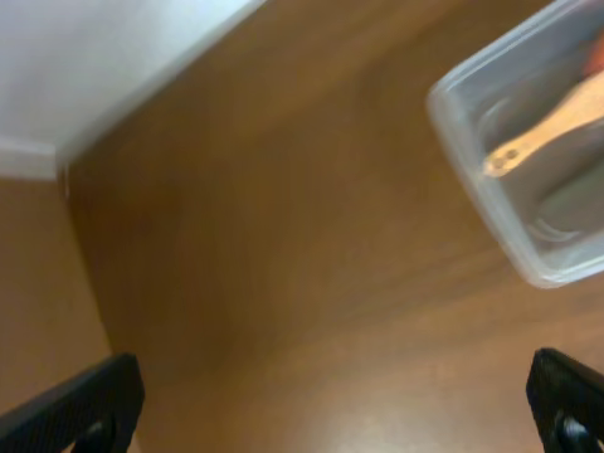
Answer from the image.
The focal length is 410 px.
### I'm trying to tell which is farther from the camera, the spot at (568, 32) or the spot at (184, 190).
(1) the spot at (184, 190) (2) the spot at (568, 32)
1

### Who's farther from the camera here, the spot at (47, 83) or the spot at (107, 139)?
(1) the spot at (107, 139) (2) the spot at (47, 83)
1

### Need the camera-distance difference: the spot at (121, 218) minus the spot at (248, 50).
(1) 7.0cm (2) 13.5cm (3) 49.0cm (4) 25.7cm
2

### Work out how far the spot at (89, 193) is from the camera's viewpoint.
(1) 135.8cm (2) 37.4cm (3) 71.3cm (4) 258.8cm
3

